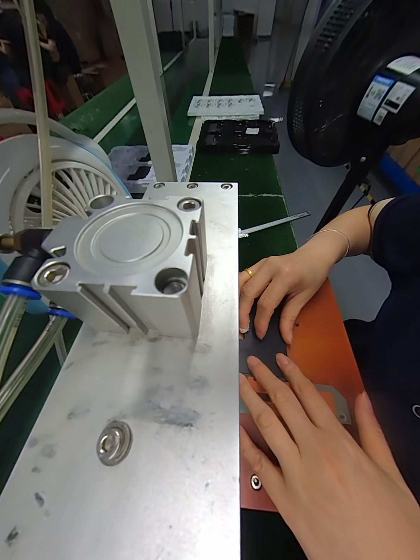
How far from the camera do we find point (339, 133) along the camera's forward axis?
0.476m

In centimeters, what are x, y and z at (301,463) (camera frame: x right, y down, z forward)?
(6.3, 12.7, 13.1)

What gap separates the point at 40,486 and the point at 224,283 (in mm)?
104

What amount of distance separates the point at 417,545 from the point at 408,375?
0.470 feet

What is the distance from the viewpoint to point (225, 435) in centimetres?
7.0

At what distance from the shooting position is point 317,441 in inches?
5.33

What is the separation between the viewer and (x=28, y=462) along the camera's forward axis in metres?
0.067

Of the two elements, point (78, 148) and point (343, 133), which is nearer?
point (78, 148)

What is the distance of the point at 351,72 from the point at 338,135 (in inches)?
4.42

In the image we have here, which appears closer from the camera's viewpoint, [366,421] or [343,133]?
[366,421]

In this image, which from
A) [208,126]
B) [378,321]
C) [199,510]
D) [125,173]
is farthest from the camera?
[208,126]

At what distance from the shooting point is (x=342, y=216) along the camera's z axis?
1.119ft

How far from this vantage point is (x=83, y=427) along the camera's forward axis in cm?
7.3

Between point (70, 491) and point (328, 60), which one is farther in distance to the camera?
point (328, 60)

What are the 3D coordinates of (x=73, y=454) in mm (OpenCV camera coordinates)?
(-49, 63, 68)

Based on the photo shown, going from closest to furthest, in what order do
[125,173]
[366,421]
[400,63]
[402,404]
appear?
1. [366,421]
2. [402,404]
3. [400,63]
4. [125,173]

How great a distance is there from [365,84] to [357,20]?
11.5 cm

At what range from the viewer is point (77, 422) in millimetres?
73

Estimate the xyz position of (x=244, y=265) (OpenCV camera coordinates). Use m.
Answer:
(0.084, -0.036, 0.461)

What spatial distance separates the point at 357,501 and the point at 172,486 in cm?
12.8

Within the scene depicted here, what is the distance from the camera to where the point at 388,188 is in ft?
4.630

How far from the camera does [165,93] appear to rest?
5.344ft

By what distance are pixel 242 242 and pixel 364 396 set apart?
35.9 centimetres
